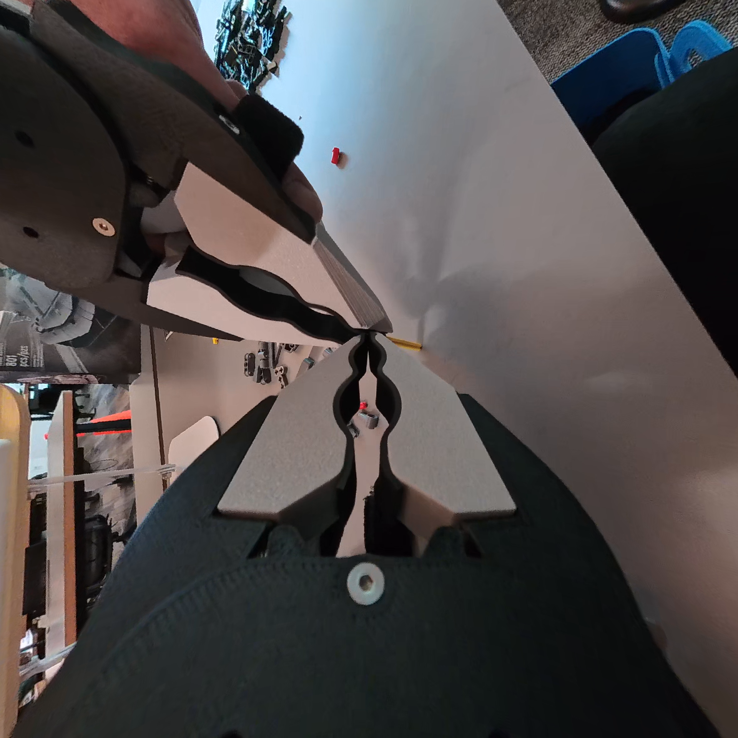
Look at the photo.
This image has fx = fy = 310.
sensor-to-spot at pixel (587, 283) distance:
13.3 cm
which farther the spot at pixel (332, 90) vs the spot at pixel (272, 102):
the spot at pixel (272, 102)
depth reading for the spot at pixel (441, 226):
18.0 cm
